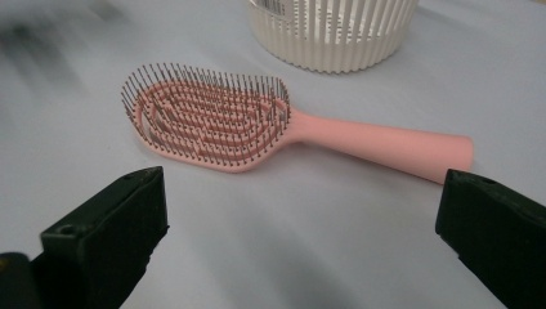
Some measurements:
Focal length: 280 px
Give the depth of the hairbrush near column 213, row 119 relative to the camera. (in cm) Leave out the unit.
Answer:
20.2
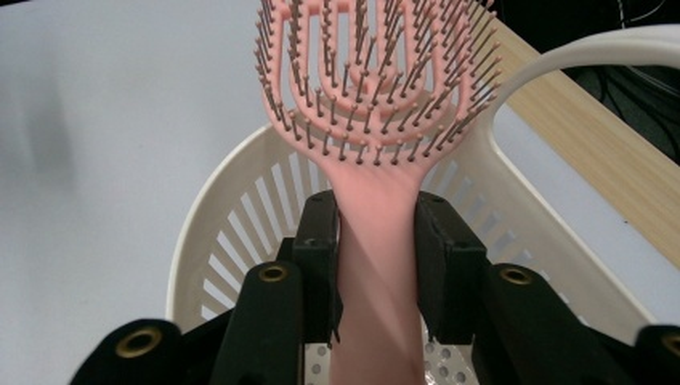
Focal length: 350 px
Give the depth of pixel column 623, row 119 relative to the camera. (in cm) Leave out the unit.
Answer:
114.2
